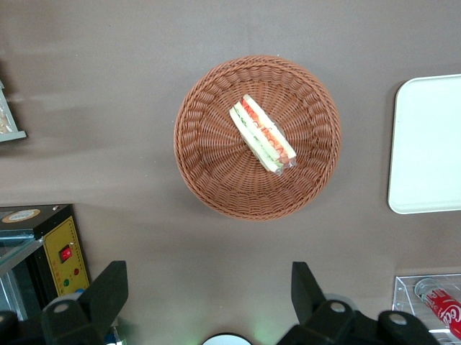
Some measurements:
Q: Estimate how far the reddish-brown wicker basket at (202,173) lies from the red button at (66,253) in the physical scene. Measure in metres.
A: I'd say 0.318 metres.
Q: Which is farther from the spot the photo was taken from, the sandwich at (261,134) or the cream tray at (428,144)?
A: I'd go with the cream tray.
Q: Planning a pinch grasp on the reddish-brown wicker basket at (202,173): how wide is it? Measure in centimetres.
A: It measures about 29.2 centimetres.
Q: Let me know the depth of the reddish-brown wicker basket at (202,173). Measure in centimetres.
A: It's 54.4 centimetres away.
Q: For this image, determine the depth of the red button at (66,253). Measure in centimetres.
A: Somewhere near 55.7 centimetres.
